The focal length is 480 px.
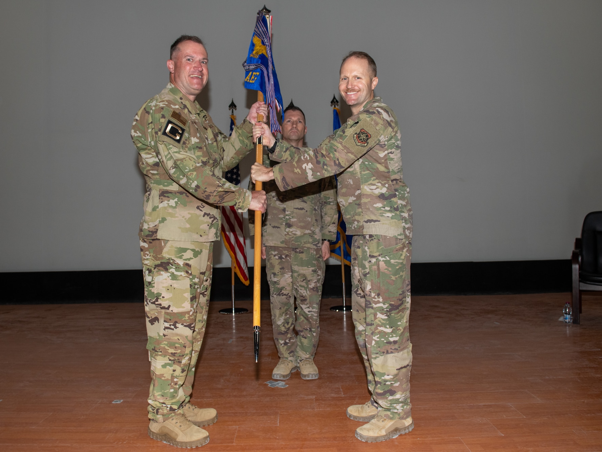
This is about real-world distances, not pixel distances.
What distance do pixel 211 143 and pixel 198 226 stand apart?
0.45 metres

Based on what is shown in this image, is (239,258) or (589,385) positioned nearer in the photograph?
(589,385)

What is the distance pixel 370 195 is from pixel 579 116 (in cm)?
549

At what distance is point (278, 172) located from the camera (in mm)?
2312

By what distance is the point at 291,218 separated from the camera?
310 cm

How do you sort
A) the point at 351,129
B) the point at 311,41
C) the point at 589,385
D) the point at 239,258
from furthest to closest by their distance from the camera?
the point at 311,41 → the point at 239,258 → the point at 589,385 → the point at 351,129

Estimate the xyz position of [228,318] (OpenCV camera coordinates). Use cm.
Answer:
(-76, 97, 499)

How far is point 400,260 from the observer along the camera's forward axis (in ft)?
7.29

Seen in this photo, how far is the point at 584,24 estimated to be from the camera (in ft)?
21.0

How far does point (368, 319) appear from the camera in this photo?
7.38 feet

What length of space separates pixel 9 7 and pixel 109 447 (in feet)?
19.9

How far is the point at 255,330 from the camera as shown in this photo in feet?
7.79

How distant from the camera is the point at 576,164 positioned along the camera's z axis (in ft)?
20.9

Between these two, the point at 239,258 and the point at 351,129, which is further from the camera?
the point at 239,258

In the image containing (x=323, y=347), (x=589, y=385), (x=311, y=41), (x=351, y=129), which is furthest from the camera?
(x=311, y=41)

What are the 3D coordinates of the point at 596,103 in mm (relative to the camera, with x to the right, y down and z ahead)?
(3888, -1614, 6418)

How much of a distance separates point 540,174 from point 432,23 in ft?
7.91

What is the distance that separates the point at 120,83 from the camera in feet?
19.7

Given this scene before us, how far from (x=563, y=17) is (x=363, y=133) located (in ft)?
18.8

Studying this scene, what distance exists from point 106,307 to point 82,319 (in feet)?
2.28

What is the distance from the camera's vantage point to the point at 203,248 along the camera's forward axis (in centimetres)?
225

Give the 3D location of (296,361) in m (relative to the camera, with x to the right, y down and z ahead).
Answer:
(-0.03, 0.90, 3.19)

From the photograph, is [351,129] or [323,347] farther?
[323,347]
